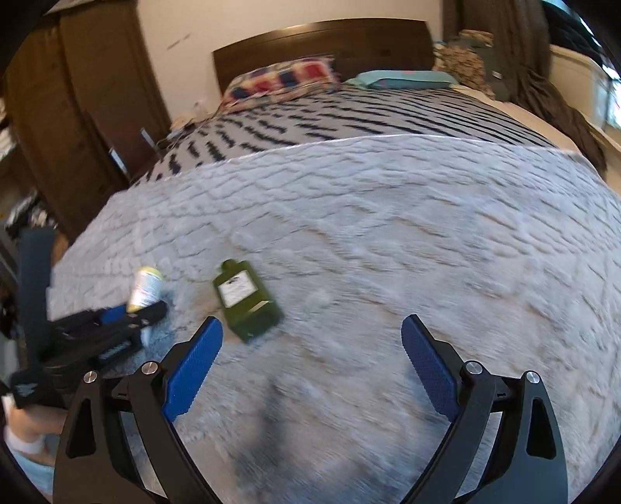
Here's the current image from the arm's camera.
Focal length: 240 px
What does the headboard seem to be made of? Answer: The headboard seems to be made of dark wood.
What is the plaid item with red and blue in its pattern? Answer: A pillow
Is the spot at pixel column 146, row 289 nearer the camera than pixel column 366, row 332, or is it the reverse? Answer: Pixel column 366, row 332.
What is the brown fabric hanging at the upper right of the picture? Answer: A curtain
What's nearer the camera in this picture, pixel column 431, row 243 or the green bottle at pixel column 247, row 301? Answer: The green bottle at pixel column 247, row 301.
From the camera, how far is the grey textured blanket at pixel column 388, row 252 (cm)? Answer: 20.6 centimetres.
